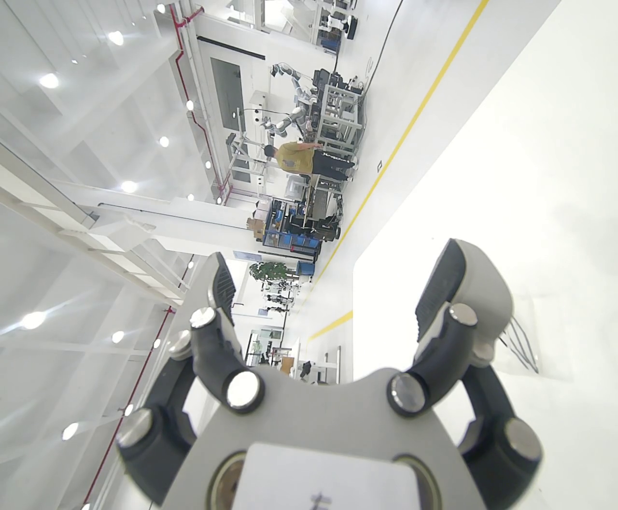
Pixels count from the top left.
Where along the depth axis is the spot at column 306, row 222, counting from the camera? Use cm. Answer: 467 cm.
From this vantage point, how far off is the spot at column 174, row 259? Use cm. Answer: 646 cm.
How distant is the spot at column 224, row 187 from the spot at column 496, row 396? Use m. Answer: 8.01 m.
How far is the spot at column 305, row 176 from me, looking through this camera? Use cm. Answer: 484 cm.
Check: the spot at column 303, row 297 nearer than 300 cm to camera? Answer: No.
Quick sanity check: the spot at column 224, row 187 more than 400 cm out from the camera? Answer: Yes.
